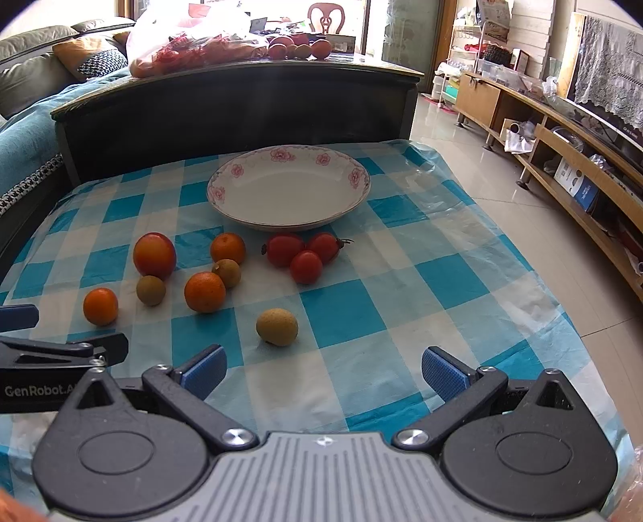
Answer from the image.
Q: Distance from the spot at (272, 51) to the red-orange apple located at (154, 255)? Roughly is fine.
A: 360 mm
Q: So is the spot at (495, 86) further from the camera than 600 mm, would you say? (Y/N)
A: Y
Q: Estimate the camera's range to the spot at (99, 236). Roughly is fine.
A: 274 mm
